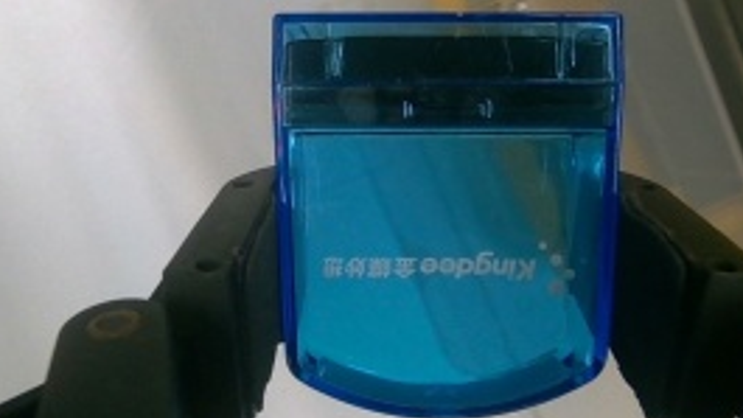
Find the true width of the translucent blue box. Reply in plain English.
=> About 4.8 cm across.
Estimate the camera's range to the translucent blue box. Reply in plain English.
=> Looks like 8.5 cm.
